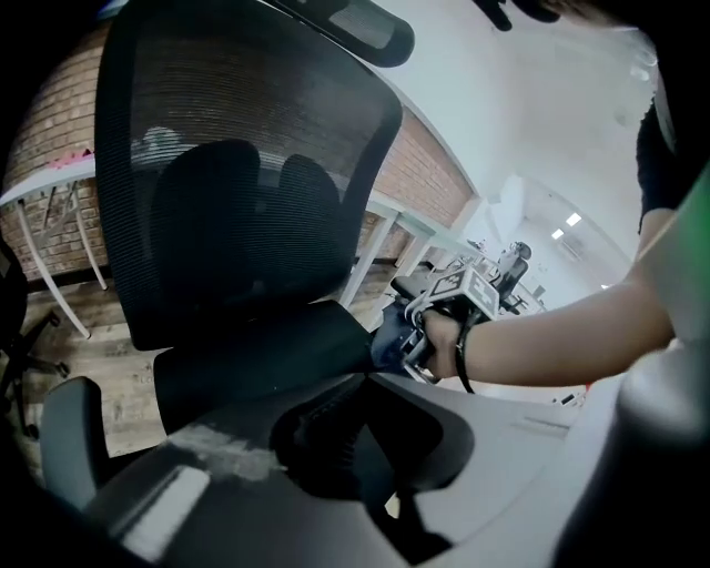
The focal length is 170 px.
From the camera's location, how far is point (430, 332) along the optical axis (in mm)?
208

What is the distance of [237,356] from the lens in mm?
265

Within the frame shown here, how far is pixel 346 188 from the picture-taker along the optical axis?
11.17 inches

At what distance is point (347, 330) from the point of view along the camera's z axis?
0.435 metres

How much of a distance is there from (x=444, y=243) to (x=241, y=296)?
85.3cm

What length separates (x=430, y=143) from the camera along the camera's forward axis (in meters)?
1.119

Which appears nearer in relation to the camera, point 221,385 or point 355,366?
point 221,385

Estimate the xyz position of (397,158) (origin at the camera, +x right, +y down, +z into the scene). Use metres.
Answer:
(0.282, -1.064, 1.103)

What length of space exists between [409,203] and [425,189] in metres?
0.239

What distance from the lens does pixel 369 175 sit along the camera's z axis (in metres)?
0.303

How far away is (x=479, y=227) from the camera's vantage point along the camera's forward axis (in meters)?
2.419

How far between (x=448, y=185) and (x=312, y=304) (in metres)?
2.102

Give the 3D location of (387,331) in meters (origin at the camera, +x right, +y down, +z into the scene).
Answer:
(0.052, 0.081, 0.332)

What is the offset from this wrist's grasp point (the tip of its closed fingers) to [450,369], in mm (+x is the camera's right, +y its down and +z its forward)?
(99, 42, 67)

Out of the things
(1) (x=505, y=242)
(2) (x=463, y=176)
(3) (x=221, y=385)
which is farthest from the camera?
(1) (x=505, y=242)

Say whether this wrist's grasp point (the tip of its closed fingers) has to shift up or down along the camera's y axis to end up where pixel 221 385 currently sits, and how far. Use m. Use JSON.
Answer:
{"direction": "down", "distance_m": 0.109}

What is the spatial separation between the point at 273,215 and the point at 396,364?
1.126 feet

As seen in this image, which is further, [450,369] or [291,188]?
[291,188]

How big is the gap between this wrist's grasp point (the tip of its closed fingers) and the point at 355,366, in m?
0.285

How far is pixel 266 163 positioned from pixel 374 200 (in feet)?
1.637

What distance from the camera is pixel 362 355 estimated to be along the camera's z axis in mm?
396

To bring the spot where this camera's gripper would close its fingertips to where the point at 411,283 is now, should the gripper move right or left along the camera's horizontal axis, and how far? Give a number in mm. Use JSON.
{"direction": "right", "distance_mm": 107}

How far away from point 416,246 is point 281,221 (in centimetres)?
62.9

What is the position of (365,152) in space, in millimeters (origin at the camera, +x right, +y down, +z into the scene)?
(6, -267, 265)

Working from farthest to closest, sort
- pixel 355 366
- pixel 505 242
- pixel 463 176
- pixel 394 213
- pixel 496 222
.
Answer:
pixel 505 242
pixel 496 222
pixel 463 176
pixel 394 213
pixel 355 366

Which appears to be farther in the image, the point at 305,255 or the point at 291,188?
the point at 305,255

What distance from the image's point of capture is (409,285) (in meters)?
0.372
